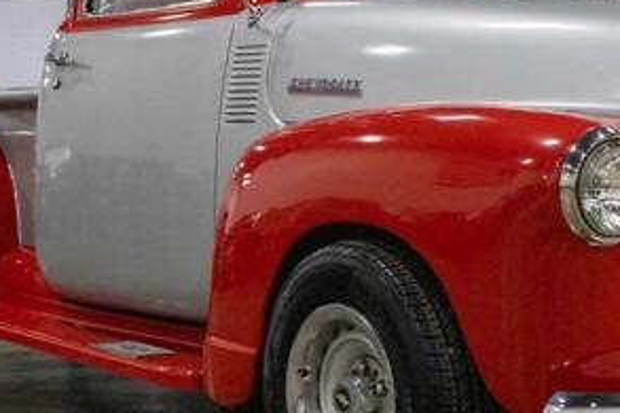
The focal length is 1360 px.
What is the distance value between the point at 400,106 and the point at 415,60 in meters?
0.23

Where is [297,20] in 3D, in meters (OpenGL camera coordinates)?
(-0.04, 0.53, -3.89)

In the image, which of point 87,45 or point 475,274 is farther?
point 87,45

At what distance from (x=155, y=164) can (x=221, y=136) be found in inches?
13.8

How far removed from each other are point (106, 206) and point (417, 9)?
1389mm

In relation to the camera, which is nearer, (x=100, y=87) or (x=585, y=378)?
(x=585, y=378)

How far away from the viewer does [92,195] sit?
462 centimetres

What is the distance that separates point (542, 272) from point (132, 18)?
83.7 inches

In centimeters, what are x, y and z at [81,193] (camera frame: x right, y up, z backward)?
(-76, 4, -467)

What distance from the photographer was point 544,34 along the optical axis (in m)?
3.44

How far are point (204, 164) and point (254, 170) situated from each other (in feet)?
1.74

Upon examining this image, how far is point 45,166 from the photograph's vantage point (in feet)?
16.1

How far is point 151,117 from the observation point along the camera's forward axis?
434cm

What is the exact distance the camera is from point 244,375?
11.9 ft

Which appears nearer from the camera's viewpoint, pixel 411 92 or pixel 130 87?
pixel 411 92

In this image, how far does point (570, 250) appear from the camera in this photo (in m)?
2.87

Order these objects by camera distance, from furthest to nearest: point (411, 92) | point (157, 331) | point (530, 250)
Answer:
point (157, 331)
point (411, 92)
point (530, 250)

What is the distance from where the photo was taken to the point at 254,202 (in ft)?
11.8

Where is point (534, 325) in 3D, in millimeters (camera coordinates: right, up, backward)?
(482, -256, -2905)

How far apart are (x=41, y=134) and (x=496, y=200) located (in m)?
2.42

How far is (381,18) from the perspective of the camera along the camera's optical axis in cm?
372

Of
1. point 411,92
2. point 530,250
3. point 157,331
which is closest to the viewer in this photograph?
point 530,250

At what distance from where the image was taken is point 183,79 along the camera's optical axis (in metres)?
4.24
